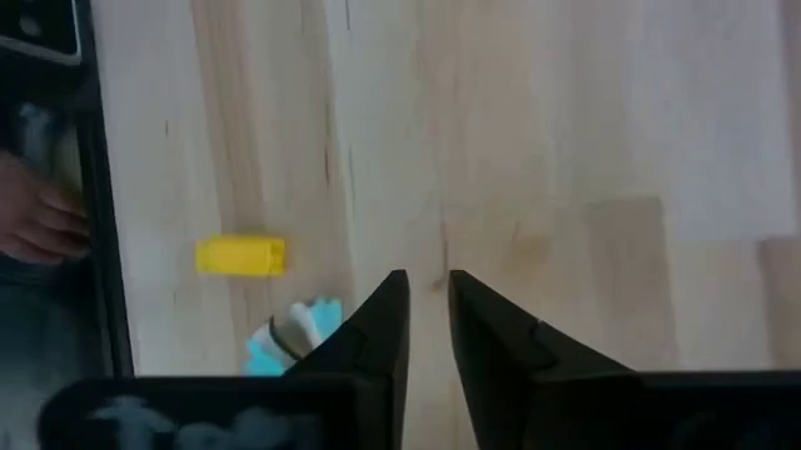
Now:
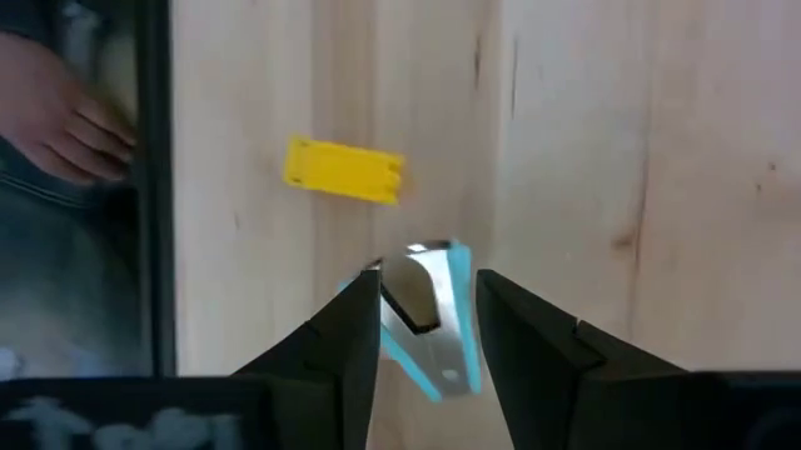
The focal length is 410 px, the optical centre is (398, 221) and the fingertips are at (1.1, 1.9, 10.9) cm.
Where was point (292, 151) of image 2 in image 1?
[200, 248]
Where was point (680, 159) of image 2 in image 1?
[463, 227]
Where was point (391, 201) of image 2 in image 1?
[278, 277]
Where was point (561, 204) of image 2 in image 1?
[394, 265]
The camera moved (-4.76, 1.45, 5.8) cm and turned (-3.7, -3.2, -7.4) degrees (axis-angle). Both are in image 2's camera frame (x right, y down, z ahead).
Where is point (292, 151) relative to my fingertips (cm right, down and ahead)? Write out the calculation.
In image 1: (200, 248)
Lens distortion: small
Without the rotation = (200, 248) rotated by (3.7, 3.2, 7.4) degrees = (227, 198)
Shift in x = 227 - 292 = -65 px
Pixels from centre = 227 - 398 = -171 px
Depth = (focal length * move right - pixels from centre * move ahead) / shift = (410 * (-4.76) - (-171) * 5.8) / (-65) = (-1951.6 - (-991.8)) / (-65) = -959.8 / (-65) = 14.8 cm
Right of the camera = (x - centre x) * depth / focal length = (292 - 398) * 14.8 / 410 = -3.8 cm
Down from the camera = (y - centre y) * depth / focal length = (151 - 221) * 14.8 / 410 = -2.5 cm
From the fingertips = (right, down, depth) - fingertips = (-3.8, -2.5, 14.8) - (1.1, 1.9, 10.9) = (-4.9, -4.4, 3.9) cm
Between the fingers? no
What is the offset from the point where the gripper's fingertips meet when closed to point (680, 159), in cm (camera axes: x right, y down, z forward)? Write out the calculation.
In image 1: (463, 227)
Lens distortion: small
Without the rotation = (463, 227) rotated by (3.7, 3.2, 7.4) degrees = (487, 210)
Shift in x = 487 - 680 = -193 px
Pixels from centre = 487 - 398 = 89 px
Depth = (focal length * move right - pixels from centre * move ahead) / shift = (410 * (-4.76) - 89 * 5.8) / (-193) = (-1951.6 - 516.2) / (-193) = -2467.8 / (-193) = 12.8 cm
Right of the camera = (x - centre x) * depth / focal length = (680 - 398) * 12.8 / 410 = 8.8 cm
Down from the camera = (y - centre y) * depth / focal length = (159 - 221) * 12.8 / 410 = -1.9 cm
From the fingertips = (right, down, depth) - fingertips = (8.8, -1.9, 12.8) - (1.1, 1.9, 10.9) = (7.7, -3.8, 1.9) cm
Between the fingers? no
